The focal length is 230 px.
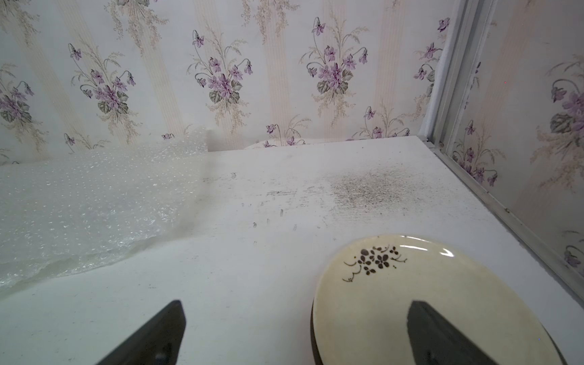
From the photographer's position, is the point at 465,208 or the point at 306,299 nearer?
the point at 306,299

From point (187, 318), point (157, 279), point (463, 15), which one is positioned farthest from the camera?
point (463, 15)

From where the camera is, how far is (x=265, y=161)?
1.414 ft

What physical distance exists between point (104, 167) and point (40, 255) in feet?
0.521

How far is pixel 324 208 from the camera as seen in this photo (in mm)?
315

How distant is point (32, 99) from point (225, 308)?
1.918 ft

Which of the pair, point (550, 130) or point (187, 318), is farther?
point (550, 130)

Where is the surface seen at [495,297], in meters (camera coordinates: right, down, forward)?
(0.164, 0.086, 0.182)

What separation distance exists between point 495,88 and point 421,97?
133mm

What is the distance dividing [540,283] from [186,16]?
0.577 m

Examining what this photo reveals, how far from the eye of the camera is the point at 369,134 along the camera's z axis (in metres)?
0.504

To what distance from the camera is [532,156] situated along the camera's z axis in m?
0.300

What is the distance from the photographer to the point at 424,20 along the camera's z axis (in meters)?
0.404

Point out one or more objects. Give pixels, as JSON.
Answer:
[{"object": "cream dinner plate", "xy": [405, 298]}]

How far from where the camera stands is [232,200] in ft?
1.141

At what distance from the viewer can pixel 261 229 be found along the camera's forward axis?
0.964ft

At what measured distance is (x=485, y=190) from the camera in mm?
366

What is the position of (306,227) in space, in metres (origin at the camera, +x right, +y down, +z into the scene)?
(0.019, 0.054, 0.290)
